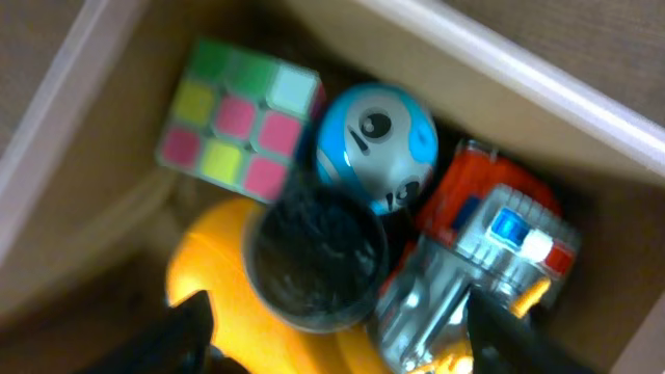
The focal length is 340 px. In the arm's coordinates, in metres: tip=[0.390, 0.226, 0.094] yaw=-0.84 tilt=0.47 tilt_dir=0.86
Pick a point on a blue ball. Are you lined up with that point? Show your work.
Blue ball: pixel (377, 141)
Spot straight below the gripper: (335, 279)
Offset right in the image ~ 0.017 m
Offset up in the image ~ 0.055 m
Image right, in the arm's axes = (cos(yaw), sin(yaw)) = (cos(-0.84), sin(-0.84)) = (0.667, -0.745)
Image up, in the arm's axes = (-sin(yaw), cos(yaw)) = (0.745, 0.667)
Move = offset right * image right + offset up * image up = 0.017 * (0.667, -0.745) + 0.055 * (0.745, 0.667) = (0.052, 0.024) m
Target = tip + move = (0.390, 0.226) + (0.052, 0.024) = (0.442, 0.250) m
Distance to move = sqrt(0.052**2 + 0.024**2) = 0.057 m
Lined up (within 0.02 m)? 0.057 >= 0.02, so no
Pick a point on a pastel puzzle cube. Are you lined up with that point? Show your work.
Pastel puzzle cube: pixel (247, 99)
Spot straight below the gripper: (335, 279)
Offset right in the image ~ -0.039 m
Offset up in the image ~ 0.074 m
Image right, in the arm's axes = (cos(yaw), sin(yaw)) = (cos(-0.84), sin(-0.84)) = (0.667, -0.745)
Image up, in the arm's axes = (-sin(yaw), cos(yaw)) = (0.745, 0.667)
Move = offset right * image right + offset up * image up = -0.039 * (0.667, -0.745) + 0.074 * (0.745, 0.667) = (0.029, 0.078) m
Target = tip + move = (0.390, 0.226) + (0.029, 0.078) = (0.419, 0.304) m
Distance to move = sqrt(0.029**2 + 0.078**2) = 0.083 m
Lined up (within 0.02 m)? 0.083 >= 0.02, so no
